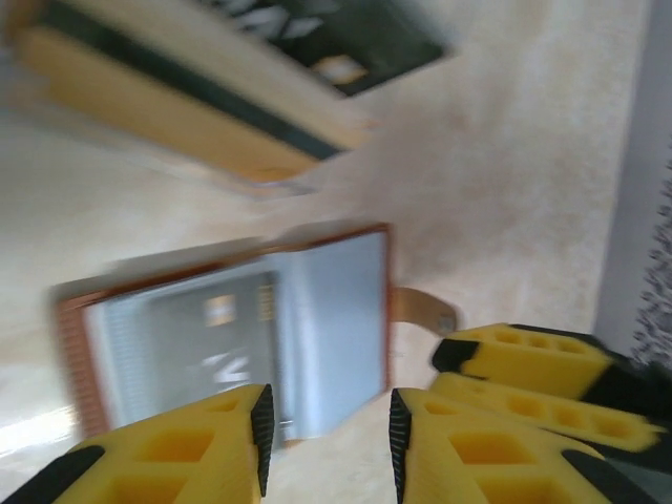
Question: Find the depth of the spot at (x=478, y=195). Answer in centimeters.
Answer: From where the picture was taken, the spot at (x=478, y=195) is about 29.1 centimeters away.

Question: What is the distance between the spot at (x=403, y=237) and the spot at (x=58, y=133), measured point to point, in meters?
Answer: A straight line from the spot at (x=403, y=237) to the spot at (x=58, y=133) would be 0.175 meters long.

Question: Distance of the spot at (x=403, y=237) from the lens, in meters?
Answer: Looking through the camera, the spot at (x=403, y=237) is about 0.243 meters away.

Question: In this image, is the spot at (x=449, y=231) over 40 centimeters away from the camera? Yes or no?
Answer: No.

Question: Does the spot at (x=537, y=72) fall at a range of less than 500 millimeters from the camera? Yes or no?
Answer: Yes.

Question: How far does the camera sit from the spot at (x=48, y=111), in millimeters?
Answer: The range from the camera to the spot at (x=48, y=111) is 119 millimeters.

